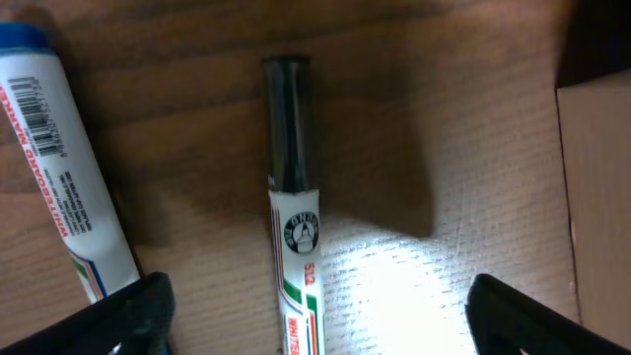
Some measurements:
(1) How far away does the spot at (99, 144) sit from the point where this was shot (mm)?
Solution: Estimated at 101 millimeters.
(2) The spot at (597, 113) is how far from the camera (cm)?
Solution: Approximately 9 centimeters.
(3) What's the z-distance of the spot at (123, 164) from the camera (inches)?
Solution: Depth: 4 inches.
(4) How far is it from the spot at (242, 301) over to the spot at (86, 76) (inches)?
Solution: Estimated: 4 inches.
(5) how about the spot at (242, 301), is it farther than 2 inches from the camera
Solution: Yes.
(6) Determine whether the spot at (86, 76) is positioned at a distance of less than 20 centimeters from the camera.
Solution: Yes.
